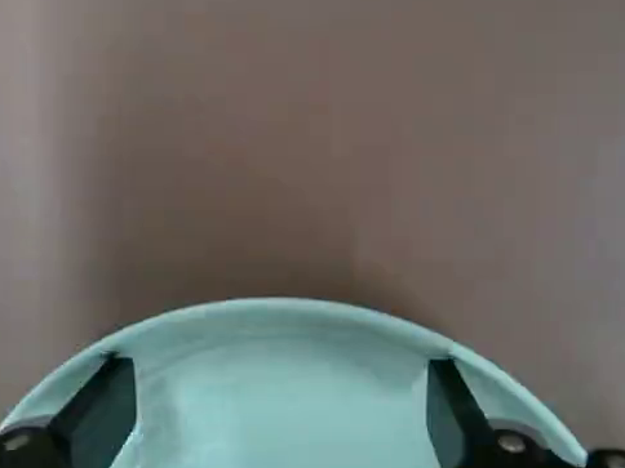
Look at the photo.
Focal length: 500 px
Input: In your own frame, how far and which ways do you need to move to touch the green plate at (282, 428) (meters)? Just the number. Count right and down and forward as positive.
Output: [-0.001, +0.021, +0.000]
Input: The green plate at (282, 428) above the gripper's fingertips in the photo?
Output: no
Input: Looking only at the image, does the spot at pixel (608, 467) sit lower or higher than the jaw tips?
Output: lower
